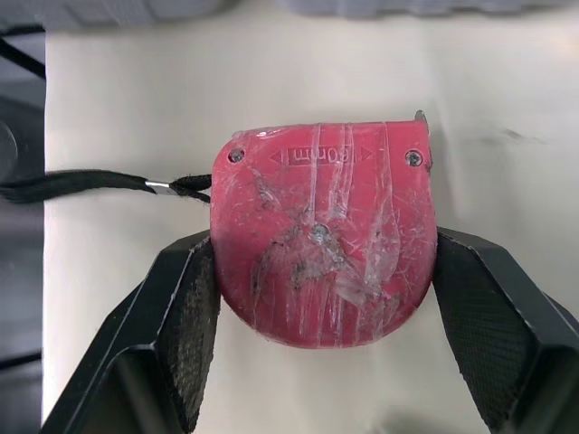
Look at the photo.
the point at (60, 242) further from lens than the red tape measure seen at (323, 252)
Yes
Which is at a greater distance from the camera, the point at (555, 304) or the point at (430, 72)? Answer in a sentence.
From the camera's viewpoint, the farther of the point at (555, 304) and the point at (430, 72) is the point at (430, 72).
Is the point at (412, 28) more in the foreground than the point at (391, 322)?
No
